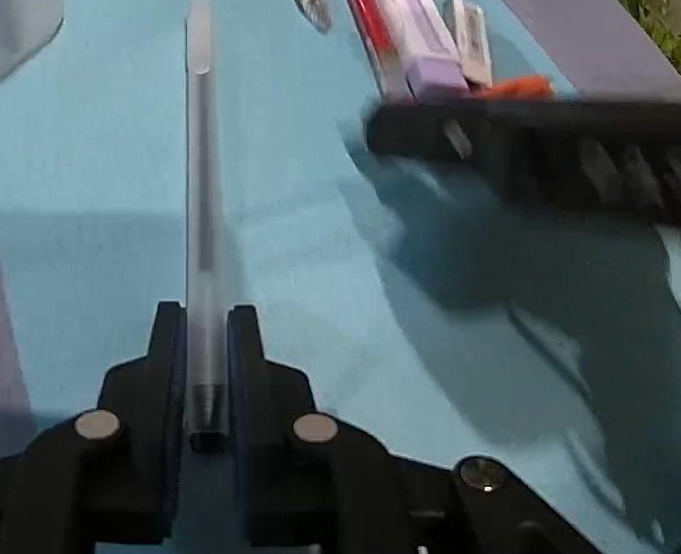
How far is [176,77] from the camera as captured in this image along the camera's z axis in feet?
0.53

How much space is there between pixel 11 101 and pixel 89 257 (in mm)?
61

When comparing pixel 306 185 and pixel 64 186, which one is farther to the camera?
pixel 306 185

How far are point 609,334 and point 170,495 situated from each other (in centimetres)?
15.6

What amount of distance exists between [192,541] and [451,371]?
0.08 metres

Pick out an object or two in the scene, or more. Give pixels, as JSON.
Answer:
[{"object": "clear gel pen", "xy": [200, 156]}]

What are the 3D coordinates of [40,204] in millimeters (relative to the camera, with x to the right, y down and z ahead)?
(-78, -17, 125)

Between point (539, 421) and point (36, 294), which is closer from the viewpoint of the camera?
point (36, 294)

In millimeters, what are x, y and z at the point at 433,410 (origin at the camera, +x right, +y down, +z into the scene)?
(25, 35, 140)

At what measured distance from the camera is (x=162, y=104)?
153 mm

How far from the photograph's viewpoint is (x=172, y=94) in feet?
0.51

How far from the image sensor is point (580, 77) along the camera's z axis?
24.6 cm

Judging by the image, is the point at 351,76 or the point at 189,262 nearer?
the point at 189,262

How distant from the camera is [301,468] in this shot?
3.06 inches

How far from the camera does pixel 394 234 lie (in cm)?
16.0

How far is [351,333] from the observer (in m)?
0.14

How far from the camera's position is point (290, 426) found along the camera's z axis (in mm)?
83
